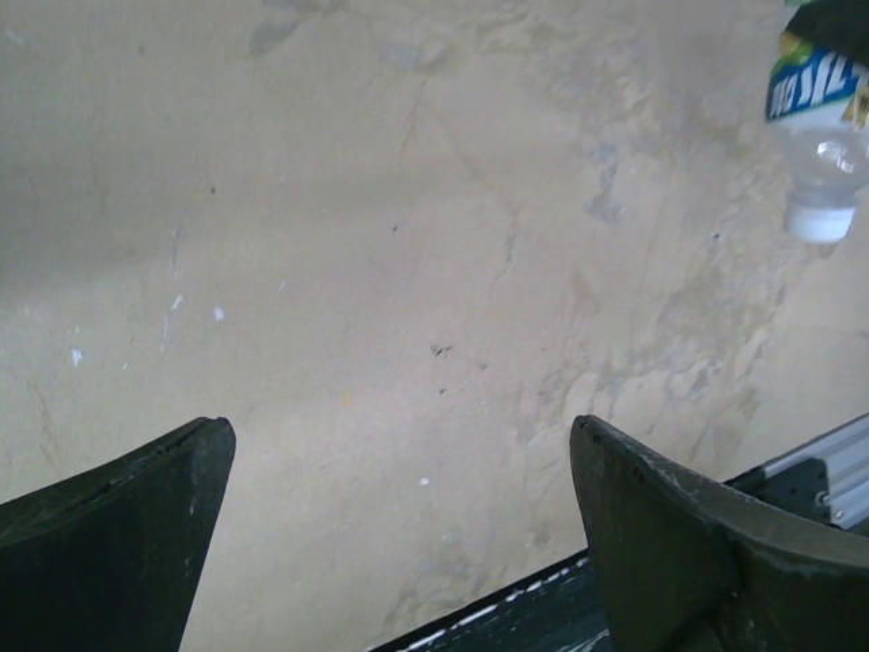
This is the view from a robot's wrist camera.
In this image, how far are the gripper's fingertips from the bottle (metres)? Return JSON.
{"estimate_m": 0.248}
